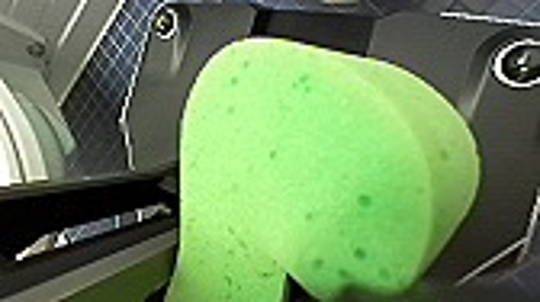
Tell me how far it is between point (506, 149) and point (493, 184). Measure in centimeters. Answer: 4.4
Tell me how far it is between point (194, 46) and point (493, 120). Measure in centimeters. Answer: 46.0
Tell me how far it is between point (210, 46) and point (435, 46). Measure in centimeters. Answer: 34.5
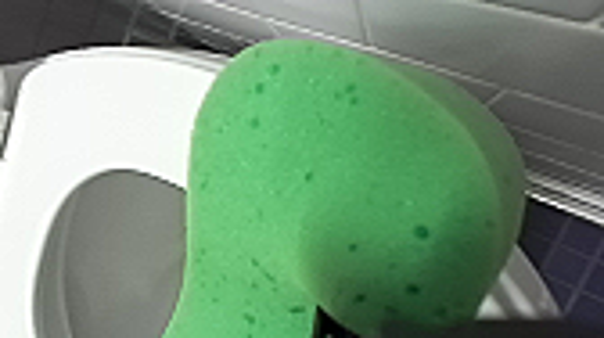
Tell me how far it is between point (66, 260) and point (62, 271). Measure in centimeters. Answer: 1.1
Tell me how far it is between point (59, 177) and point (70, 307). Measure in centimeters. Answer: 13.8
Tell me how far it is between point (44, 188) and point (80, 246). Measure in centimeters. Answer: 7.1
